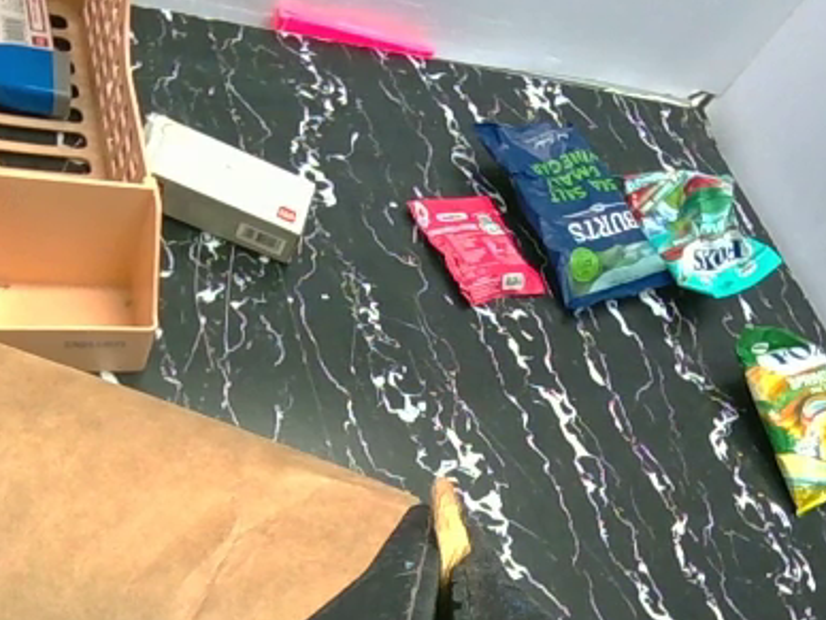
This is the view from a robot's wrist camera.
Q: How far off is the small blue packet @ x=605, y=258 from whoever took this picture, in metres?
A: 0.714 metres.
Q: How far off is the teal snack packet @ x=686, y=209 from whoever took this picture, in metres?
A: 0.784 metres.
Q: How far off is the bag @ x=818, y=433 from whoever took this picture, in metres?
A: 0.710 metres.
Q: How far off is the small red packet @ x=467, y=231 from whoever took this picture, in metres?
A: 0.679 metres.
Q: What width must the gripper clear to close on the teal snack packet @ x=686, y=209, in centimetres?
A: 8.2 centimetres.
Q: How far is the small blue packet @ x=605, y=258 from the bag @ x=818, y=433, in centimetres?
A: 23.5 centimetres.
